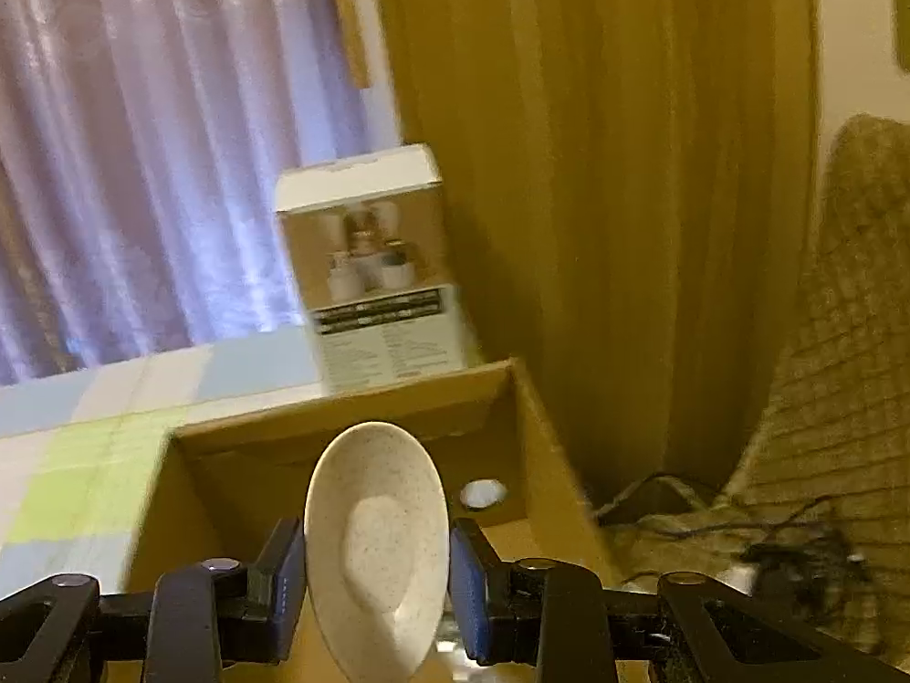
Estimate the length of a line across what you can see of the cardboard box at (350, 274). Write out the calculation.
Physical size ≈ 12.5 cm
Endpoints: (297, 286), (447, 254)
Size in pixels = √((447 - 297)² + (286 - 254)²) = 153 px
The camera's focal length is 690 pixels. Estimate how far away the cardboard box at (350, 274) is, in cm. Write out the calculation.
Distance = focal length × physical size / size in pixels = 690 × 12.5 / 153 = 56.4 cm
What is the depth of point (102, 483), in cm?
57.9
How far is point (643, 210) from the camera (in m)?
0.710
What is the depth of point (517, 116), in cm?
64.6
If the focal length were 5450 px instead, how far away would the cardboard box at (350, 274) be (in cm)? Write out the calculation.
Distance = focal length × physical size / size in pixels = 5450 × 12.5 / 153 = 445.3 cm
